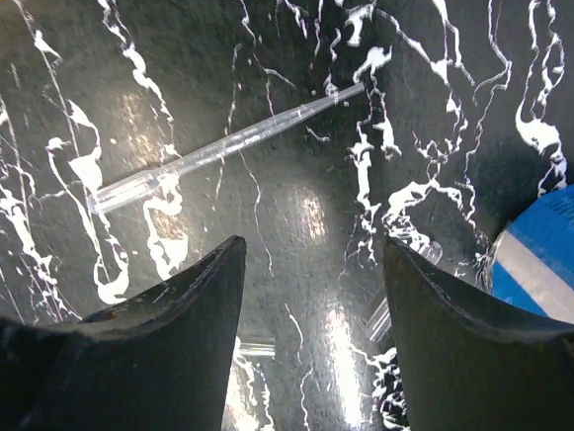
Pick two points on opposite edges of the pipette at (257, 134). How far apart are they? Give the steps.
Real size ≈ 16.0 cm
Endpoints: (88, 207), (362, 89)
Size in the image = √((362 - 88)² + (207 - 89)²) = 298 px
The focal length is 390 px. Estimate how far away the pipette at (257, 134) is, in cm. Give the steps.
Distance = focal length × real size / size in the image = 390 × 16.0 / 298 = 20.9 cm
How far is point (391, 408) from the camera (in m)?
0.295
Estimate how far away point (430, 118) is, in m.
0.205
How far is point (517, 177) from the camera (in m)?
0.224
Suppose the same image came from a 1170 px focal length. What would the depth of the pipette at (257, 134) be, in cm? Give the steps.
Distance = focal length × real size / size in the image = 1170 × 16.0 / 298 = 62.8 cm
